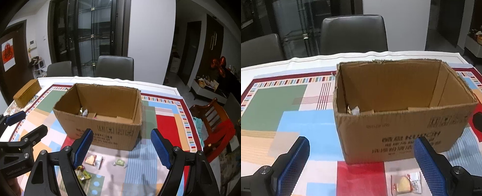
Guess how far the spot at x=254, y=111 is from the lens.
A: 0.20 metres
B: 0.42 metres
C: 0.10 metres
B
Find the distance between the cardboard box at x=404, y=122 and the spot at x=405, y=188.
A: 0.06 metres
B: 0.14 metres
B
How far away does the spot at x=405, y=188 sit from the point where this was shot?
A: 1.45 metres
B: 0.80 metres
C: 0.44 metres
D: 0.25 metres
D
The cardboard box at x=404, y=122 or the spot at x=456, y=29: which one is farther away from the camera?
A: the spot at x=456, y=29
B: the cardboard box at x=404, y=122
A
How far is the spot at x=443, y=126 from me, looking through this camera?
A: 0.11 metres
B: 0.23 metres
B
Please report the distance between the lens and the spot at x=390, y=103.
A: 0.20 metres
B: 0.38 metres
B
